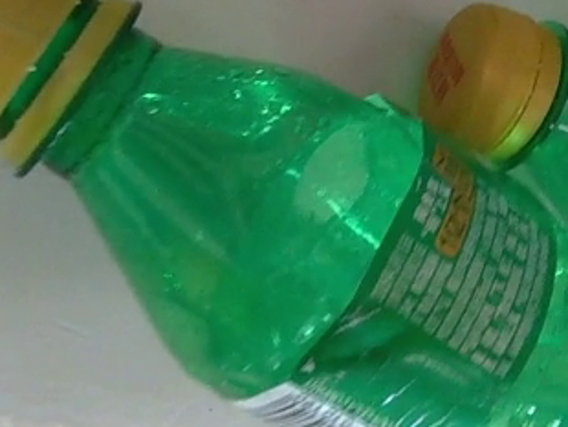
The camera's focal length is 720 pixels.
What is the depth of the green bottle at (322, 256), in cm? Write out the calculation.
Actual size ≈ 5.0 cm
Edges: (241, 405), (401, 114)
Size in pixels = √((401 − 241)² + (405 − 114)²) = 332 px
Distance = focal length × actual size ÷ size in pixels = 720 × 5.0 ÷ 332 = 10.8 cm
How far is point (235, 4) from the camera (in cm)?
14.7
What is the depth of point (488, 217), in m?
0.11
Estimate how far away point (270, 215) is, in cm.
10.0
